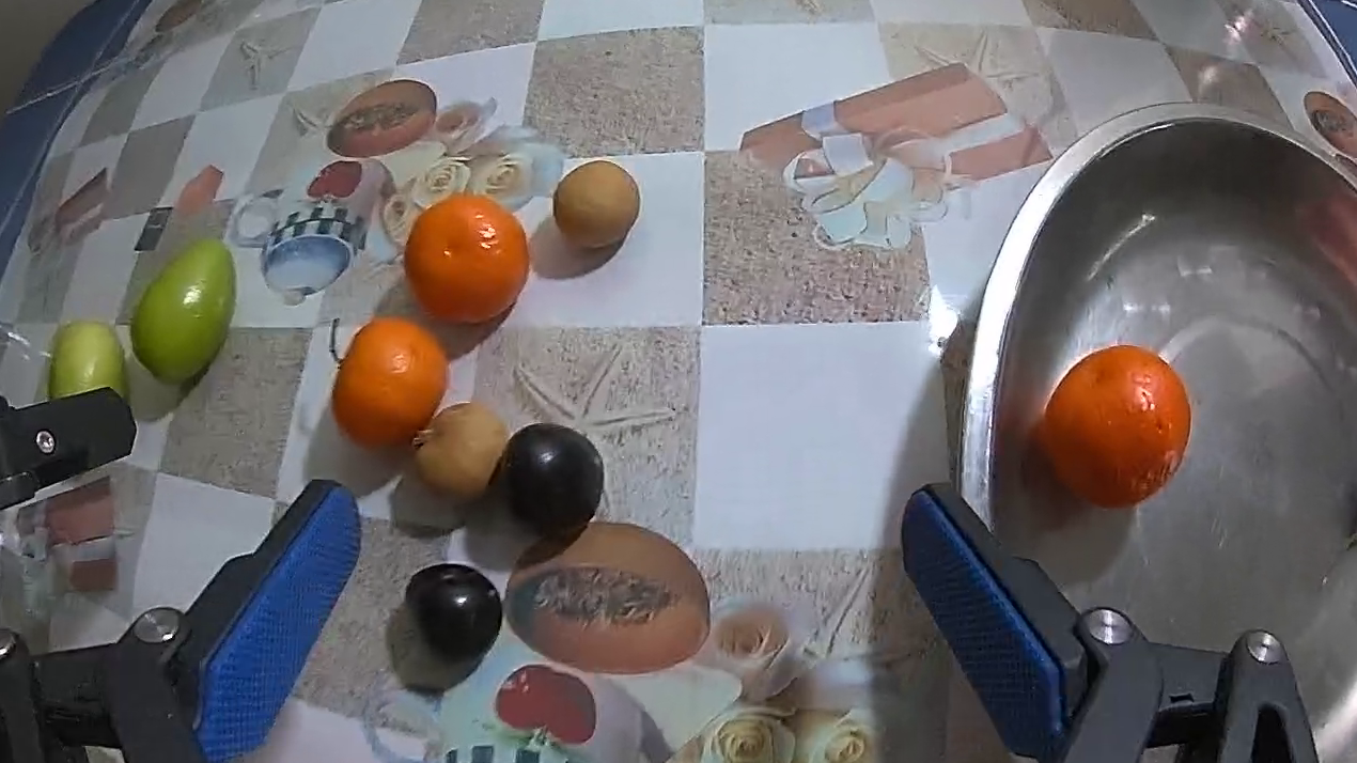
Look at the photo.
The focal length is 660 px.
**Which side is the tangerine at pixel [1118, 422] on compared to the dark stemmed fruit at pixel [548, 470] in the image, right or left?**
right

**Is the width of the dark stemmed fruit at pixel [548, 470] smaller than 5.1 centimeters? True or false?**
true

